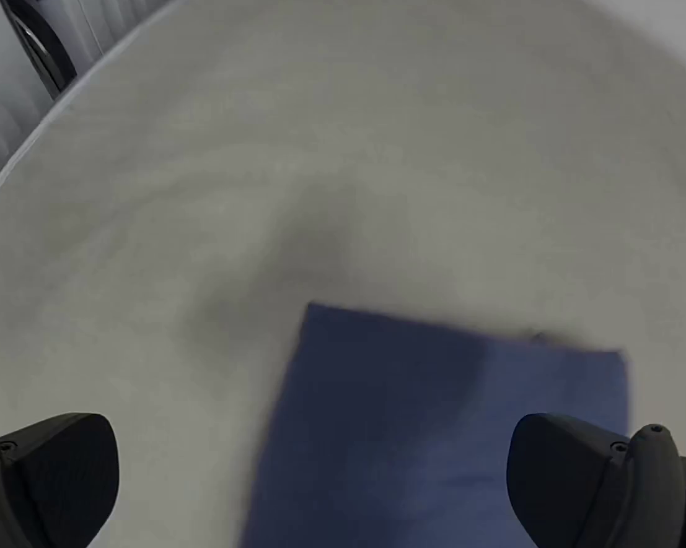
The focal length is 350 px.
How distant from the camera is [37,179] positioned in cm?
25.8

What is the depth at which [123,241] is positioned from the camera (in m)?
0.237

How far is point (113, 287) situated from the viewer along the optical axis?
223 millimetres

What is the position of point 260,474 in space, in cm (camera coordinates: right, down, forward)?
(-4.5, 11.7, 18.2)

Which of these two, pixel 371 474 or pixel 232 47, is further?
pixel 232 47

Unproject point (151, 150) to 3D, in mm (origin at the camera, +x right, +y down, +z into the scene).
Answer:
(-172, -110, 273)

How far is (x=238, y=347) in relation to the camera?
0.215 m

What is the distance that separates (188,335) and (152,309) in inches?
1.37

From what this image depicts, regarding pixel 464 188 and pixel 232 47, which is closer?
pixel 464 188

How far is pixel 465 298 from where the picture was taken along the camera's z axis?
0.777 feet

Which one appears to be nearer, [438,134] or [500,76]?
[438,134]

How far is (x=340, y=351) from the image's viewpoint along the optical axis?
21.3 centimetres

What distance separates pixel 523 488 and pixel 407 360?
0.135 metres

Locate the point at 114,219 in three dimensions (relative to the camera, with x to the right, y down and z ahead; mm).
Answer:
(-185, -42, 244)

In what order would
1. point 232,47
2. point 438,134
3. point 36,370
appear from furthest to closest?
1. point 232,47
2. point 438,134
3. point 36,370

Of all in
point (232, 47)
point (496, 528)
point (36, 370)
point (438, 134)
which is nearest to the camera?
point (496, 528)

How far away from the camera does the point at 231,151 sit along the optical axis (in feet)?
0.898

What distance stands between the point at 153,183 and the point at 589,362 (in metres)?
0.359

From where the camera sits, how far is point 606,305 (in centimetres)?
24.0

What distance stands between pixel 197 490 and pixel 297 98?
326 mm

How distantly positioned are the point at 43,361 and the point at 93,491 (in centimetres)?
21.3

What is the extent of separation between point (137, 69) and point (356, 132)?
283 mm

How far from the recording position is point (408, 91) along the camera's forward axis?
1.029 ft
